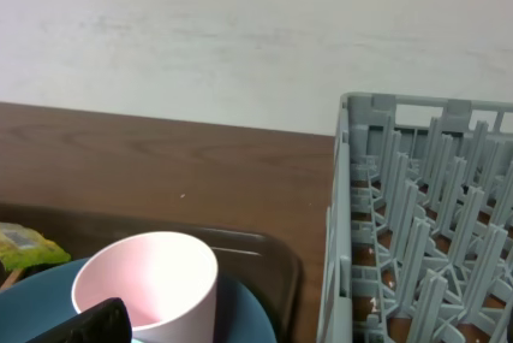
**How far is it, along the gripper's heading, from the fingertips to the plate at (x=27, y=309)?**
12.1 cm

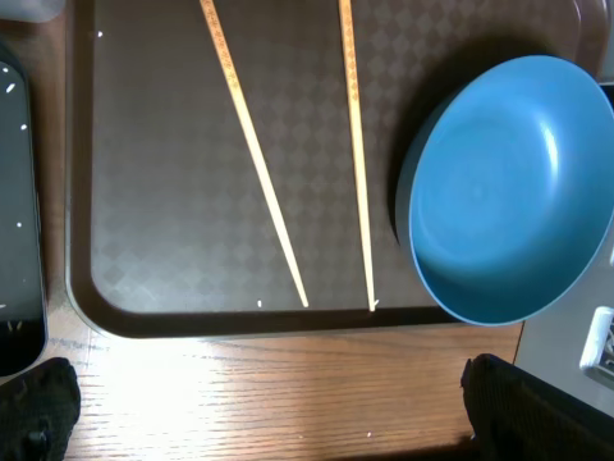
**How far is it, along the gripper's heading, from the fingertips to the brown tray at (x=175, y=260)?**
17.8 cm

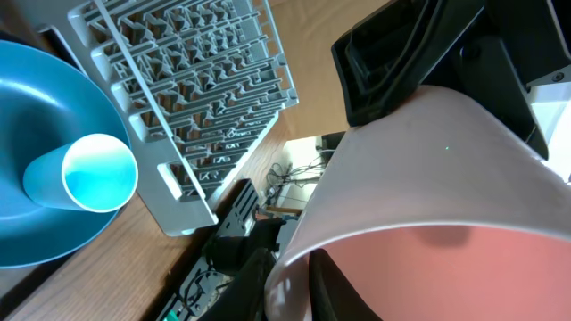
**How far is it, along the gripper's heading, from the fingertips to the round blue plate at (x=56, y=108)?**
24.1 cm

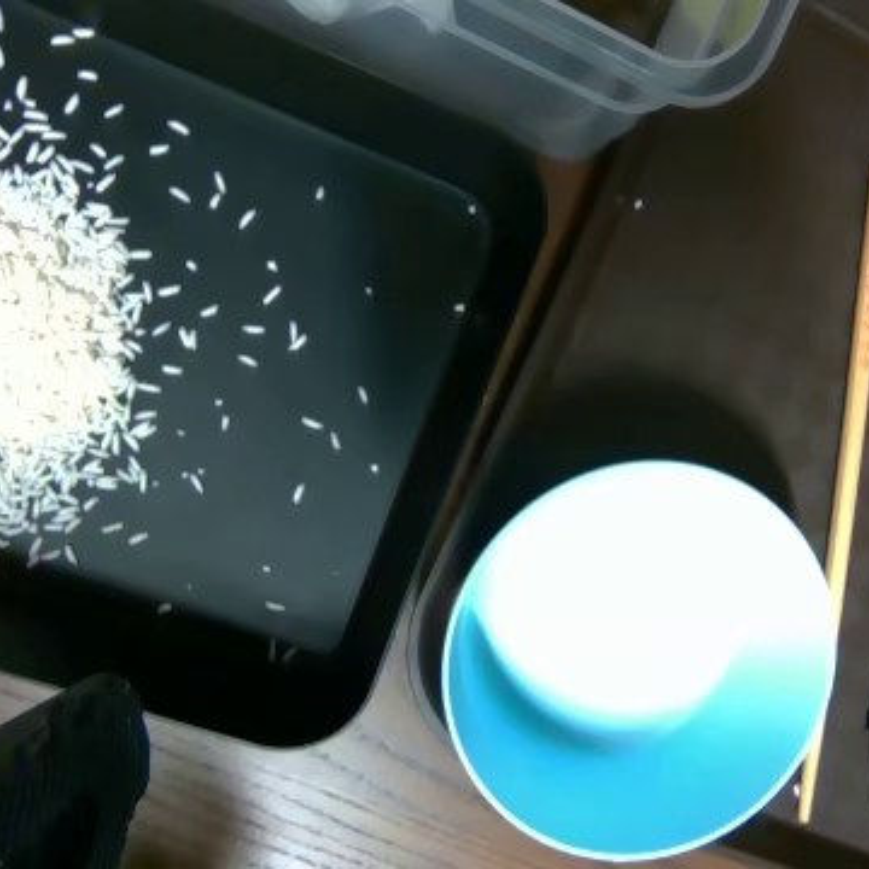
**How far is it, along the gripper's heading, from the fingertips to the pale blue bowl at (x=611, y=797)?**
10.0 cm

